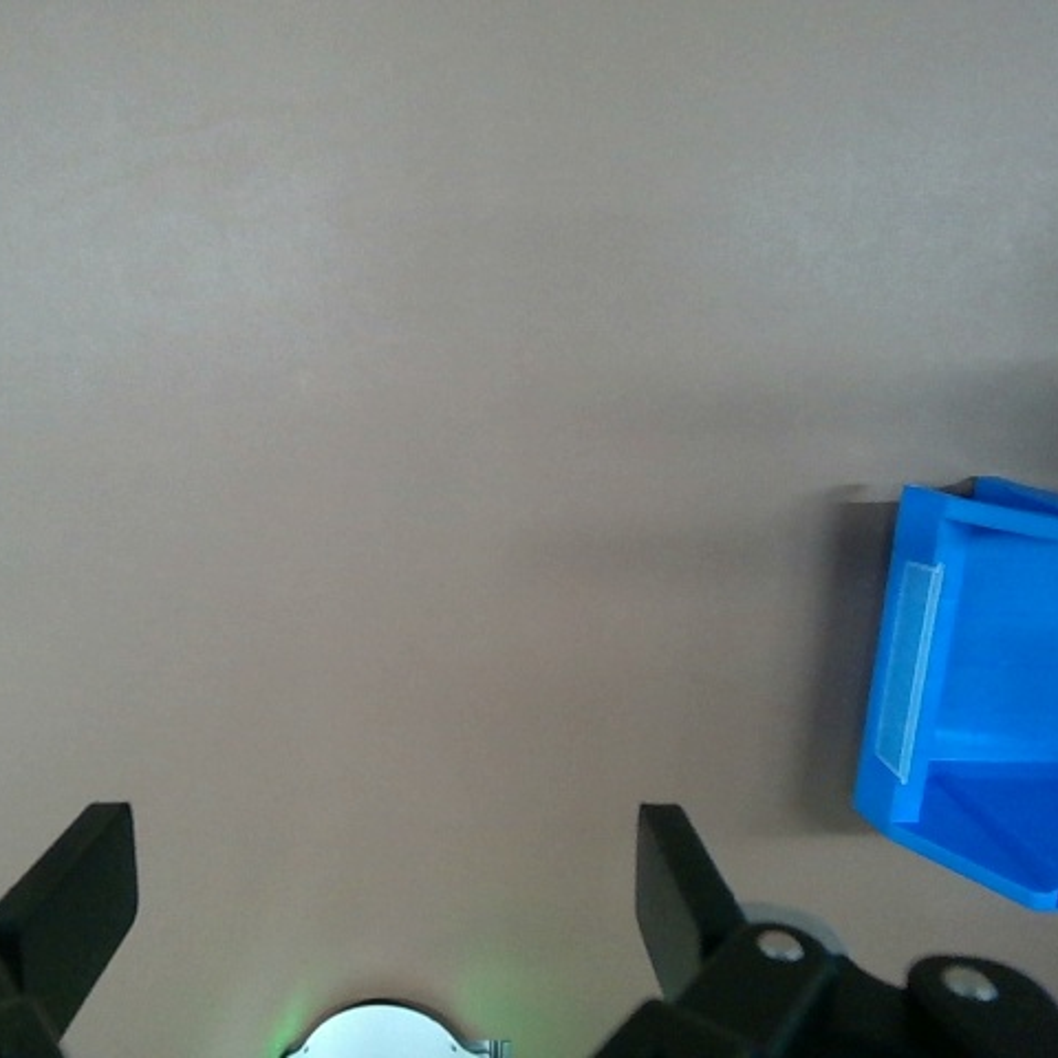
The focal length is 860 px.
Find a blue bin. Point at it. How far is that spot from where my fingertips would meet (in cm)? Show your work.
Where the fingertips would meet: at (387, 861), depth ≈ 16.4 cm
Blue bin: at (999, 754), depth ≈ 64.4 cm
Forward = object depth − fingertip depth = 64.4 − 16.4 = 48.0 cm
Right of the fingertips ≈ 43.5 cm
Down from the fingertips ≈ 10.2 cm
Total distance = √(forward² + right² + down²) = √(48.0² + 43.5² + 10.2²) = 65.6 cm
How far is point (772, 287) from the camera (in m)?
0.558
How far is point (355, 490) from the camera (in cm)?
60.0
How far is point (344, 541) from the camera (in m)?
0.610
